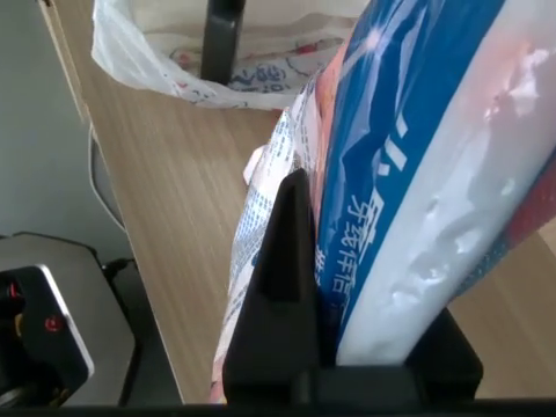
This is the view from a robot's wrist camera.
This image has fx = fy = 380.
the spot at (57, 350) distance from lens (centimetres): 115.8
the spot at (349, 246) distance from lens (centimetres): 6.5
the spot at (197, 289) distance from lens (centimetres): 36.3
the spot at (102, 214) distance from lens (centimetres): 107.3
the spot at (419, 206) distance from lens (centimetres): 5.4
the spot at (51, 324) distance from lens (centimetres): 116.6
